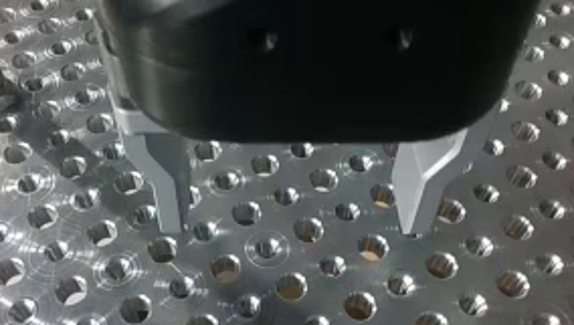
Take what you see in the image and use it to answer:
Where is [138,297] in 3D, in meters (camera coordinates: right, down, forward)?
(-0.043, 0.039, 0.172)

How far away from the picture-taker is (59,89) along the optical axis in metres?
0.219

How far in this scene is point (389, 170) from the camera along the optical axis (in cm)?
20.3

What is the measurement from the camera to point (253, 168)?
20.2 cm

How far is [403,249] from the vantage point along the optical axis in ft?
0.608

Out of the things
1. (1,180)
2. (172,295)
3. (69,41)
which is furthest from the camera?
(69,41)

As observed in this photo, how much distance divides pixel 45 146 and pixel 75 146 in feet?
0.033

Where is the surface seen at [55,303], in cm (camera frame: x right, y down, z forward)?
(-6.6, 4.0, 16.9)

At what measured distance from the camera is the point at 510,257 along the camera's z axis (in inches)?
7.30

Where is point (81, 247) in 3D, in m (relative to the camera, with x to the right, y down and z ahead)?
(-0.062, 0.026, 0.181)

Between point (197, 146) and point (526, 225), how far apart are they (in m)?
0.107

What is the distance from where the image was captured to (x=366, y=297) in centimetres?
17.6

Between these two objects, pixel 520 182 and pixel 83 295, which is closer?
pixel 83 295

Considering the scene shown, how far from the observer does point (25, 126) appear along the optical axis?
0.208 metres

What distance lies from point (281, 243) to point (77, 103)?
91 millimetres

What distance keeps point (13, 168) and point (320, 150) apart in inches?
4.00

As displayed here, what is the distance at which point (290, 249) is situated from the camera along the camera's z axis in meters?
0.183

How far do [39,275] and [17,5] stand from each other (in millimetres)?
125

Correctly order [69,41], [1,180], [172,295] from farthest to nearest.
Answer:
[69,41], [1,180], [172,295]

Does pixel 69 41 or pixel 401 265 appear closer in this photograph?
pixel 401 265

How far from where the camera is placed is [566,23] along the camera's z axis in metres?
0.250

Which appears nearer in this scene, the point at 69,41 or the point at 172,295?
the point at 172,295

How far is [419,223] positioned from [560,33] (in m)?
0.126
